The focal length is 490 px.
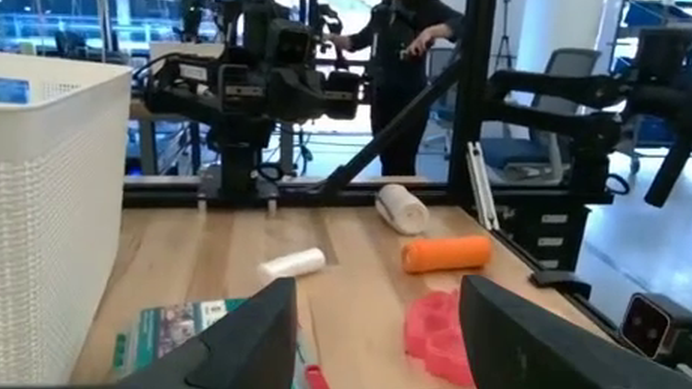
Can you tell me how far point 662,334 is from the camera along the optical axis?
0.391 m

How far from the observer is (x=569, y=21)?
13.178 feet

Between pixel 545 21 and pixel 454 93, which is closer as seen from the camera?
pixel 454 93

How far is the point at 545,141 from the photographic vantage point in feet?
10.608

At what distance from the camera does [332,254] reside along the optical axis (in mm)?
610

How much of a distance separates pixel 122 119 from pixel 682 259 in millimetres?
3519

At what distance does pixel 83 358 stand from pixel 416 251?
0.354 metres

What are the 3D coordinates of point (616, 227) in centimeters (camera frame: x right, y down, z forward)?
(197.3, 24.4, 355.3)

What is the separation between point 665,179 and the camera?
2.646ft

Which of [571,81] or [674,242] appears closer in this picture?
[571,81]

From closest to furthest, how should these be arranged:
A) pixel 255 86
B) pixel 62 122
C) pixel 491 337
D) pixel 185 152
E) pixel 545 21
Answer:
1. pixel 491 337
2. pixel 62 122
3. pixel 255 86
4. pixel 185 152
5. pixel 545 21

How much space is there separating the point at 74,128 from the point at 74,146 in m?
0.012

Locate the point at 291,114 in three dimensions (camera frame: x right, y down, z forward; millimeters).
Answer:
(-65, -94, 585)

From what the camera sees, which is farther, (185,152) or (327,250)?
(185,152)

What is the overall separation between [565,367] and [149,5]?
4.494 metres

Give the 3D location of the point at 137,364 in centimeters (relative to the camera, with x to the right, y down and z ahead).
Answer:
(-13.2, 10.7, 29.9)

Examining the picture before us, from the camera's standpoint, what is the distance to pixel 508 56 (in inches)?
158.77

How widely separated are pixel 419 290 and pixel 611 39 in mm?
4385

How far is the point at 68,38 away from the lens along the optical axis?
378.4 centimetres

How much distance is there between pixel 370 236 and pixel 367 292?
0.169 m

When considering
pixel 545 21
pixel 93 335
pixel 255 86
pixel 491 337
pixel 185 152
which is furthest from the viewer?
pixel 545 21

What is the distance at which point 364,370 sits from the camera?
379 mm

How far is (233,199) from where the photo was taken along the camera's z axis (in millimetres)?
762
